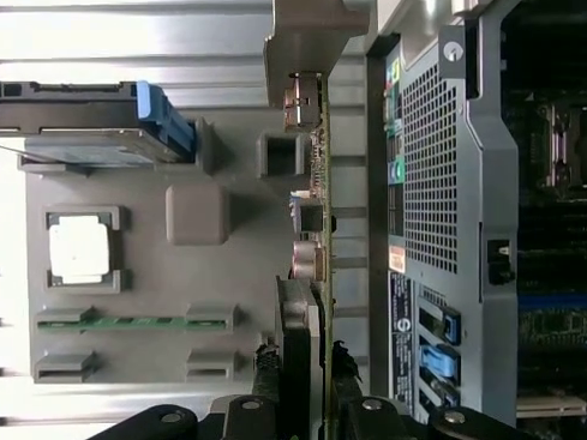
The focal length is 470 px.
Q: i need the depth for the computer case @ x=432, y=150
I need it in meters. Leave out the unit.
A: 0.269
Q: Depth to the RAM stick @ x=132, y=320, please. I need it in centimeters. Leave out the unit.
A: 34.9
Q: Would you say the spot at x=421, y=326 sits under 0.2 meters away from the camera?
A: no
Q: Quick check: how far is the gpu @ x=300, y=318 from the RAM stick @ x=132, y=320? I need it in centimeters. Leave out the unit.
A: 24.6
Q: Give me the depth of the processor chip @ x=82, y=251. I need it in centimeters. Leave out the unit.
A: 34.1
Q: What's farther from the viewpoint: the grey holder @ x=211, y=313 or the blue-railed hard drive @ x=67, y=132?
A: grey holder
